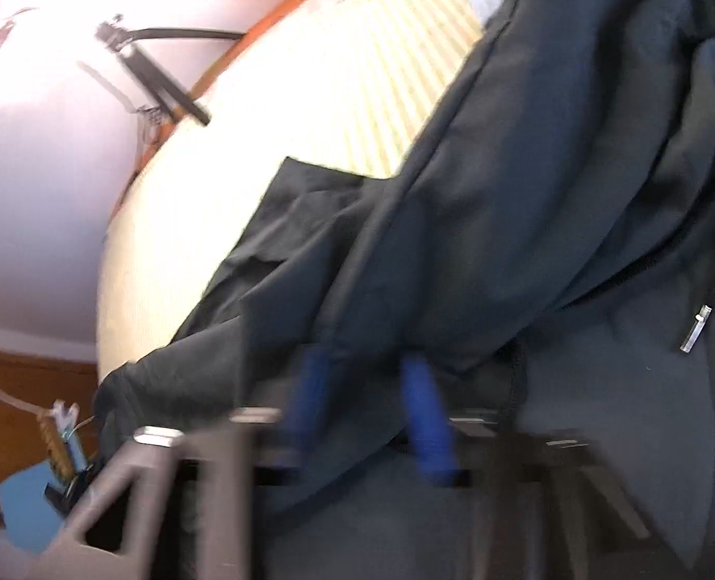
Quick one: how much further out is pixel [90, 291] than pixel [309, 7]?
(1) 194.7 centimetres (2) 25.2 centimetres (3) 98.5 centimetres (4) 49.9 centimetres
4
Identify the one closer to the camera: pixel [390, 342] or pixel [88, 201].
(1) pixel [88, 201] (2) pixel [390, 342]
2
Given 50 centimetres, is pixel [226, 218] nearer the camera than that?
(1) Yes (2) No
1
